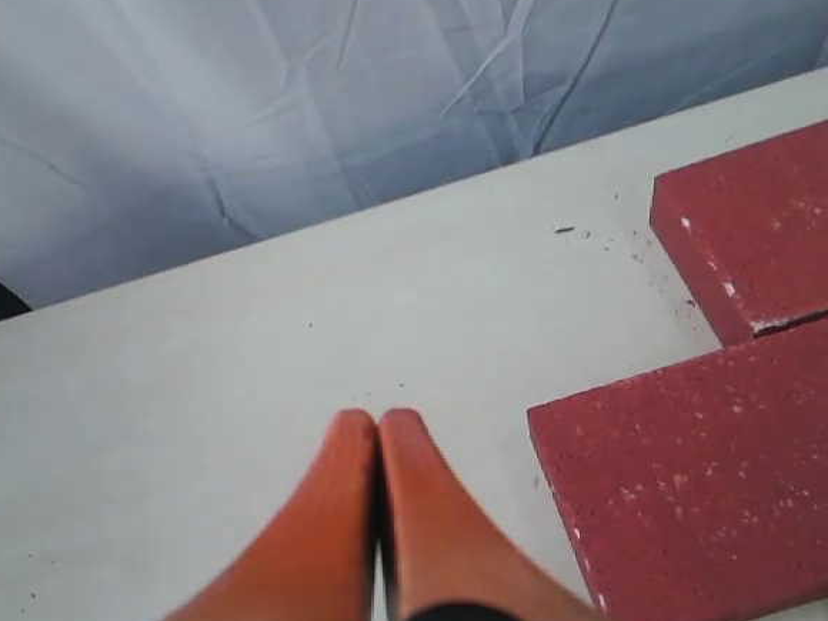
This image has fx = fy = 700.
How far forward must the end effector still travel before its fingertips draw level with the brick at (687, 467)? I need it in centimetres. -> 19.2
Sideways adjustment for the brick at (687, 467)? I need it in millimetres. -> right by 154
